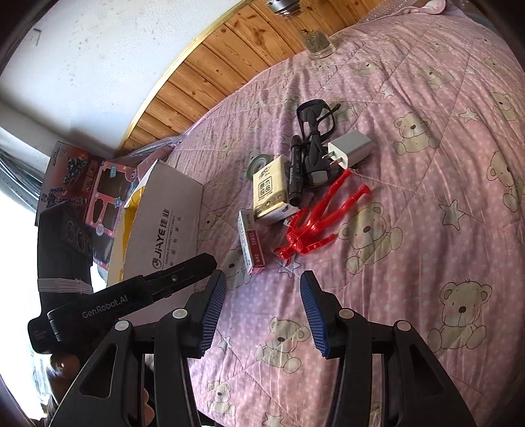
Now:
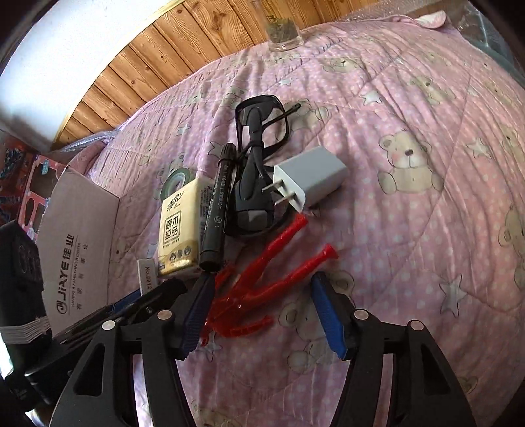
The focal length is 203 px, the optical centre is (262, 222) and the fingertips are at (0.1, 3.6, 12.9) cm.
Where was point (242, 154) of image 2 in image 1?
[306, 141]
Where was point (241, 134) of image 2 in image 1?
[303, 128]
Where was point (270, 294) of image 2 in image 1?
[332, 218]
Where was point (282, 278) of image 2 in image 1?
[338, 209]
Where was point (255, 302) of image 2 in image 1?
[323, 224]
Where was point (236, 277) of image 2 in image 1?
[309, 213]
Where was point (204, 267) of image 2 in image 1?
[292, 203]
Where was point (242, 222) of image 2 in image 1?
[312, 179]
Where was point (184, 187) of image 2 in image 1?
[270, 163]
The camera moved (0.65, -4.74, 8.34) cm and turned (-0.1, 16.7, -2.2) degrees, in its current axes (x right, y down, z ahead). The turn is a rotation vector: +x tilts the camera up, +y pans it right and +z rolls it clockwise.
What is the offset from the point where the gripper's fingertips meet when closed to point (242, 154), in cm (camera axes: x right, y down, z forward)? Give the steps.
Same point in image 1: (306, 141)
Lens distortion: too large to triangulate
Depth ≈ 17.0 cm
Right of the camera ≈ -1.7 cm
Down from the camera ≈ -6.0 cm
Offset = (right, down, depth) − fingertips = (-1.7, -6.0, 17.0) − (0.1, 3.6, 12.9) = (-1.8, -9.6, 4.1) cm
Would the fingertips close on that exact spot? no
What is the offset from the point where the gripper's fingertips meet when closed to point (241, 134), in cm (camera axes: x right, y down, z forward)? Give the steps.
Same point in image 1: (303, 128)
Lens distortion: small
Without the rotation = (303, 128) rotated by (0.1, -16.7, 2.2) degrees = (247, 130)
Parallax in x = 247 − 241 = 6 px, too small to triangulate
Depth ≈ 19.2 cm
Right of the camera ≈ -2.1 cm
Down from the camera ≈ -8.9 cm
Offset = (right, down, depth) − fingertips = (-2.1, -8.9, 19.2) − (0.1, 3.6, 12.9) = (-2.2, -12.5, 6.3) cm
Would the fingertips close on that exact spot? no
